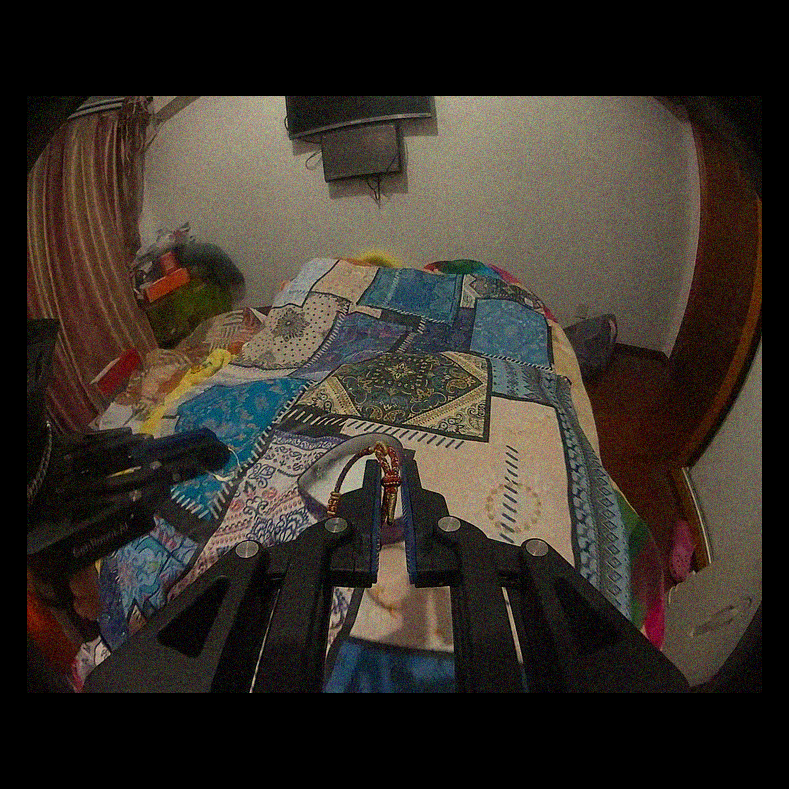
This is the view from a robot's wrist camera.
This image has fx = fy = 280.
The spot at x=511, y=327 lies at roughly 62.1 centimeters from the camera.
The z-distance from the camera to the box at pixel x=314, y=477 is 23.5 centimeters.
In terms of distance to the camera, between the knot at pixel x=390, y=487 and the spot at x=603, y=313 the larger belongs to the spot at x=603, y=313.
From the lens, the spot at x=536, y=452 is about 26.6 centimeters away.
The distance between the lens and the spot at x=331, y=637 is 14.0 centimeters.
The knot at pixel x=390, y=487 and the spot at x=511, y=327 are 62.6 centimeters apart.
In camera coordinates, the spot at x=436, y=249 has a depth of 131.8 centimeters.
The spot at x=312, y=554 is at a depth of 6.6 centimeters.
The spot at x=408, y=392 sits 34.9 centimeters from the camera.
